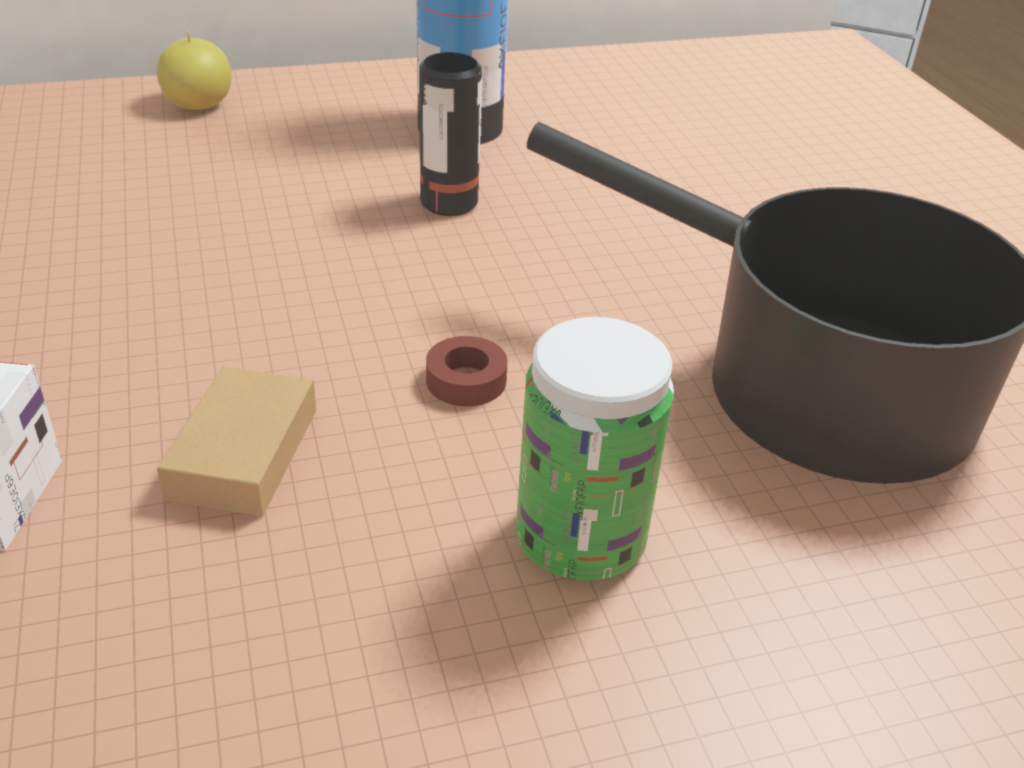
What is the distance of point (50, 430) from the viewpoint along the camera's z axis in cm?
67.6

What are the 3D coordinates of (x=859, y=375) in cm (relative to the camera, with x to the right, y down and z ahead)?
(21.4, -0.5, 66.2)

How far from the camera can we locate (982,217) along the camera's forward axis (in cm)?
100.8

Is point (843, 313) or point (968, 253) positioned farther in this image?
point (843, 313)

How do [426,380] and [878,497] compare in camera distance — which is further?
[426,380]

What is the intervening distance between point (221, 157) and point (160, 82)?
123 millimetres

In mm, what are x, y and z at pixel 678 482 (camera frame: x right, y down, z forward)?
(110, 65, 706)

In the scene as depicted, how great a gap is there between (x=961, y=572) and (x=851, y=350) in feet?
0.50

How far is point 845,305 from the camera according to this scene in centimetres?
85.3

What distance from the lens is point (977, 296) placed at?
0.78 metres

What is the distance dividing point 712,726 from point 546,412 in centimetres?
18.6

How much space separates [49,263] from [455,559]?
462 millimetres

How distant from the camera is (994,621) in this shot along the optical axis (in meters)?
0.63

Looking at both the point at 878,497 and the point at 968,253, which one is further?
the point at 968,253

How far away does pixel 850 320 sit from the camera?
856 millimetres

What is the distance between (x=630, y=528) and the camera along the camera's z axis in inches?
24.10

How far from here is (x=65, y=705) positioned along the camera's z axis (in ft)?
1.82

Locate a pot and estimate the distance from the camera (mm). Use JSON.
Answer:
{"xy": [857, 286], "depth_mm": 841}
